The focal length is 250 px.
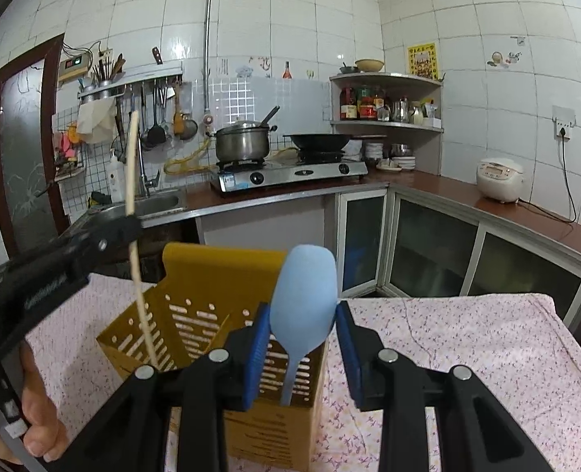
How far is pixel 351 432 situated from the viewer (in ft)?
0.574

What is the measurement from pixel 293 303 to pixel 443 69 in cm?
180.2

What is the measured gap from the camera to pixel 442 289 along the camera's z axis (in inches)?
40.15

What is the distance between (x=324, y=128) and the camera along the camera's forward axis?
5.157ft

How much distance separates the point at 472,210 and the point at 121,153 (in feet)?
5.421

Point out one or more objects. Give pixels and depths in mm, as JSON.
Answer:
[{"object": "floral-clothed worktop", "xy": [465, 342], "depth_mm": 246}, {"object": "blue spoon", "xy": [304, 297], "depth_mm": 116}, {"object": "yellow holder", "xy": [203, 318], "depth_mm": 191}]

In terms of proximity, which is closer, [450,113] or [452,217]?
[452,217]

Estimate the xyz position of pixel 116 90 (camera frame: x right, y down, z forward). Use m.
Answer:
(-0.893, -0.740, 0.892)

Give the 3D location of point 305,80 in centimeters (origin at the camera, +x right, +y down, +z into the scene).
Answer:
(8.8, -99.2, 139.5)

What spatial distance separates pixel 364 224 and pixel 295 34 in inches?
50.73

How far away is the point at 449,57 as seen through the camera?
3.483 ft

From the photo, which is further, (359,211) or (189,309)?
(359,211)

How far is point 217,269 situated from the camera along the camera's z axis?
16.8cm

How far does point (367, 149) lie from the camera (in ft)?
5.260

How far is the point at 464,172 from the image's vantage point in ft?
4.122

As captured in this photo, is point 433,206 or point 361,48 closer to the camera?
point 433,206

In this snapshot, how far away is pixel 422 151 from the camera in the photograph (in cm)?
150.5

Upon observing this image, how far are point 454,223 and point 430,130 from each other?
0.853 m
